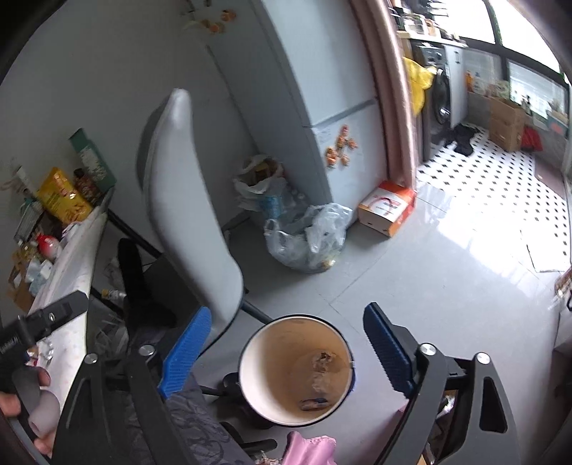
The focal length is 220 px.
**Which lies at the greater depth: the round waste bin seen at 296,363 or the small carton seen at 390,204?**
the small carton

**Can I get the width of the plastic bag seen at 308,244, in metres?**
0.335 metres

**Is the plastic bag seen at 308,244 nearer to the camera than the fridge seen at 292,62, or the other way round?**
the fridge

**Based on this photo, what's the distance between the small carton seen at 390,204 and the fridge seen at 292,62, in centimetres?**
75.6 centimetres

